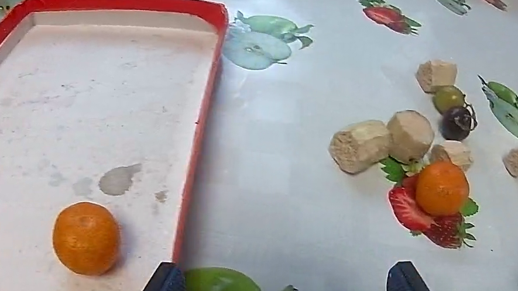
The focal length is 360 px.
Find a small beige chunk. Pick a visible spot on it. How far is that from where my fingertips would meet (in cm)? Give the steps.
Where the fingertips would meet: pixel (284, 268), depth ~ 13.1 cm
Small beige chunk: pixel (360, 145), depth ~ 21.7 cm
Ahead = object depth - fingertip depth = 21.7 - 13.1 = 8.6 cm
Right of the fingertips ~ 4.6 cm
Down from the fingertips ~ -5.2 cm
Straight-line distance = sqrt(ahead**2 + right**2 + down**2) = sqrt(8.6**2 + 4.6**2 + (-5.2)**2) = 11.1 cm
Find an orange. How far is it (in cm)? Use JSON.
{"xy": [86, 235], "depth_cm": 14.3}
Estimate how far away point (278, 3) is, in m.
0.35
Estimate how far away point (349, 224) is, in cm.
20.9
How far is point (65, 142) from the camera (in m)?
0.20
